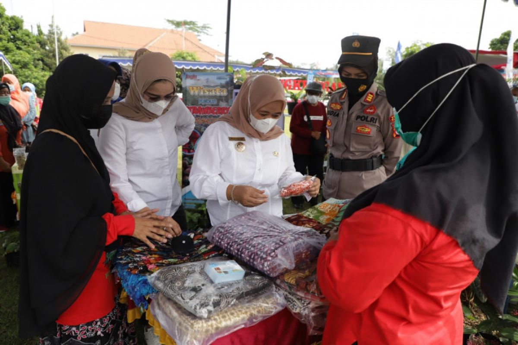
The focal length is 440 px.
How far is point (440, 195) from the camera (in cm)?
101.6
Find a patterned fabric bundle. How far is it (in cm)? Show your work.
Location: (205, 290)
Edges: (150, 283), (273, 291)
Apparent size = sqrt((273 - 150)^2 + (291 - 283)^2) = 123 px
Physical size ≈ 33.9 cm
Depth = focal length * physical size / apparent size = 440 * 33.9 / 123 = 121.3 cm
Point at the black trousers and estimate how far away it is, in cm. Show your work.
Location: (309, 170)
Edges: (303, 202), (310, 155)
Apparent size = sqrt((310 - 303)^2 + (202 - 155)^2) = 48 px
Physical size ≈ 47.9 cm
Depth = focal length * physical size / apparent size = 440 * 47.9 / 48 = 439.1 cm
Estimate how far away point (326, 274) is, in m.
1.10
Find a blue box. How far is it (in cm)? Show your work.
Location: (224, 271)
Edges: (204, 270), (244, 272)
Apparent size = sqrt((244 - 204)^2 + (272 - 270)^2) = 40 px
Physical size ≈ 11.2 cm
Depth = focal length * physical size / apparent size = 440 * 11.2 / 40 = 123.2 cm
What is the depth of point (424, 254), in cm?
104.9
